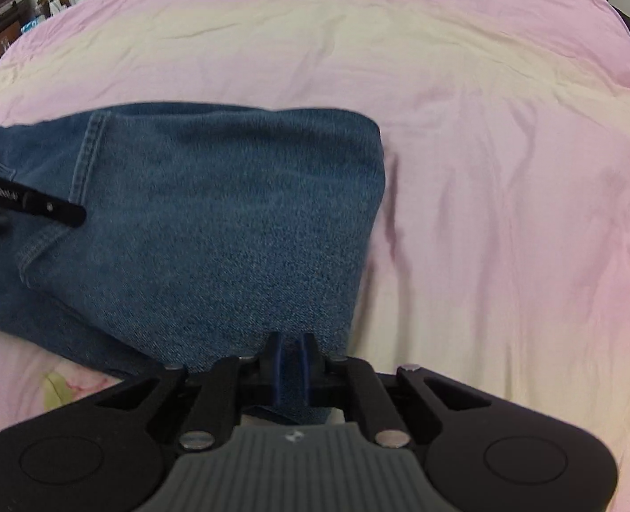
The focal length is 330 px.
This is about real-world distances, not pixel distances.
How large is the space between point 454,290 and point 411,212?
0.056 m

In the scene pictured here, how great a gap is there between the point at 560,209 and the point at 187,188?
262mm

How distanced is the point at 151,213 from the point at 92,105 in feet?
0.854

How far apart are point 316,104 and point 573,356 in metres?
0.266

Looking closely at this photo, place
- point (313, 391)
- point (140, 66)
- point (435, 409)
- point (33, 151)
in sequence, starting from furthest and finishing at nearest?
1. point (140, 66)
2. point (33, 151)
3. point (313, 391)
4. point (435, 409)

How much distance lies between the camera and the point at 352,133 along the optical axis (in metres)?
0.181

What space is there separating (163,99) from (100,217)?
0.165 m

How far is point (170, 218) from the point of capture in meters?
0.173

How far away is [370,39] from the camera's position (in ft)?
1.038

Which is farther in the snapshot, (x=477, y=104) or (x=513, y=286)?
(x=477, y=104)

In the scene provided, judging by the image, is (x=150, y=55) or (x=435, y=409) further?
(x=150, y=55)

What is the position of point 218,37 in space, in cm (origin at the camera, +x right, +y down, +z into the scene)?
(-12.1, -28.4, 34.4)

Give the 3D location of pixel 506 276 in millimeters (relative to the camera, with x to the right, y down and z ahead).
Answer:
(116, 12, 175)

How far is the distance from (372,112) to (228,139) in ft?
0.411

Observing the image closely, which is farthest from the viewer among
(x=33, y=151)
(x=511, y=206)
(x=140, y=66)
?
(x=140, y=66)

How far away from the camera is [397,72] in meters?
0.281

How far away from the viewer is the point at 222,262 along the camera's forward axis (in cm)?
15.9

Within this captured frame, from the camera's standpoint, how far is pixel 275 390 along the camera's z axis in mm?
87

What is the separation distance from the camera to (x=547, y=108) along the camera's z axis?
264 millimetres

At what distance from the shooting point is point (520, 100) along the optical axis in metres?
0.269

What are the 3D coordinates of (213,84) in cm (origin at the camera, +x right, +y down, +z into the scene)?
(-9.8, -17.0, 28.2)

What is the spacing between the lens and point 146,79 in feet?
1.013

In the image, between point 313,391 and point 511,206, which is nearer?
point 313,391
